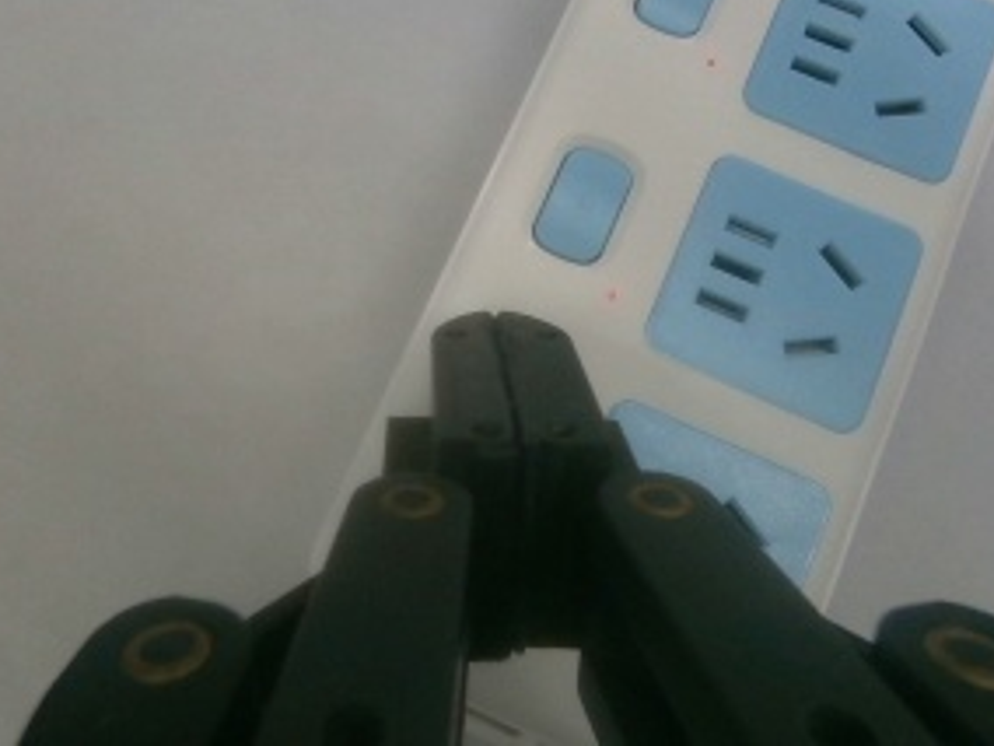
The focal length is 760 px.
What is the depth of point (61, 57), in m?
0.15
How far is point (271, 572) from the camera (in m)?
0.14
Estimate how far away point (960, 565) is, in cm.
13.4
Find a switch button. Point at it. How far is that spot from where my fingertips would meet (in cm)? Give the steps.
Where the fingertips would meet: at (485, 383), depth ≈ 11.2 cm
Switch button: at (582, 204), depth ≈ 11.8 cm
Forward = object depth - fingertip depth = 11.8 - 11.2 = 0.6 cm
Right of the fingertips ≈ 1.6 cm
Down from the fingertips ≈ -2.7 cm
Straight-line distance = sqrt(forward^2 + right^2 + down^2) = sqrt(0.6^2 + 1.6^2 + (-2.7)^2) = 3.2 cm
